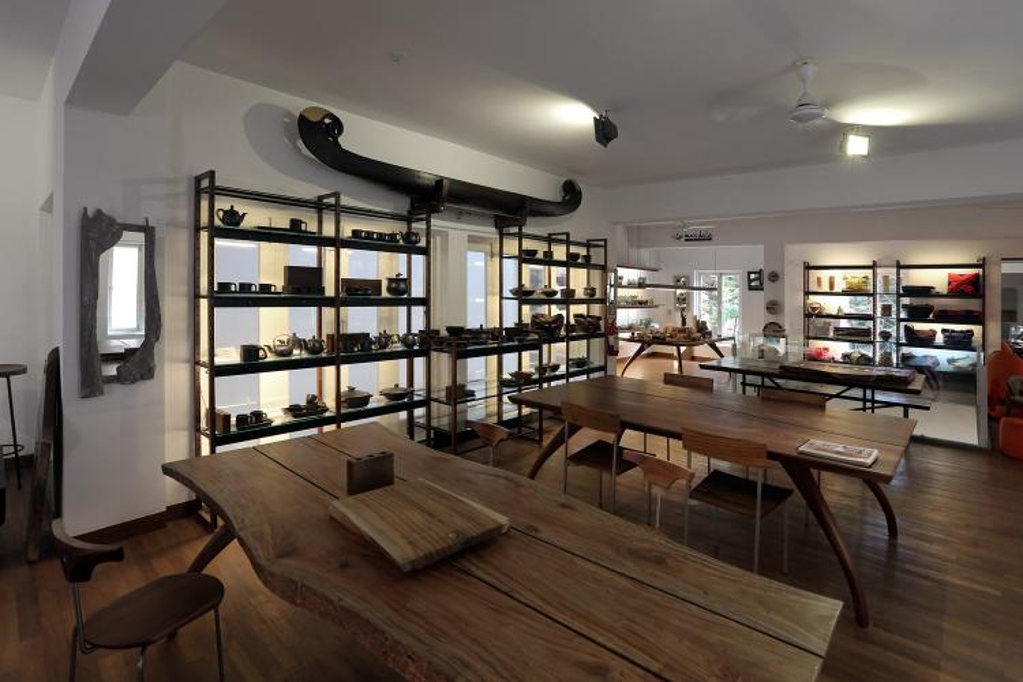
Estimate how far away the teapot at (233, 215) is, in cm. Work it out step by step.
Opposite edges: (216, 214), (247, 214)
Physical size ≈ 20.4 cm
Apparent size = 247 − 216 = 31 px
Focal length ≈ 540 px
Distance = focal length × physical size / apparent size = 540 × 20.4 / 31 = 355.4 cm
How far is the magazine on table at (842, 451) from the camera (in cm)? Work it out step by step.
Opposite edges: (799, 446), (878, 459)
Physical size ≈ 37.9 cm
Apparent size = √((878 − 799)² + (459 − 446)²) = 80 px
Distance = focal length × physical size / apparent size = 540 × 37.9 / 80 = 255.8 cm
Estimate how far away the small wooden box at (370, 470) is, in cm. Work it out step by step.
Opposite edges: (345, 473), (395, 473)
Physical size ≈ 16.6 cm
Apparent size = 395 − 345 = 50 px
Distance = focal length × physical size / apparent size = 540 × 16.6 / 50 = 179.3 cm
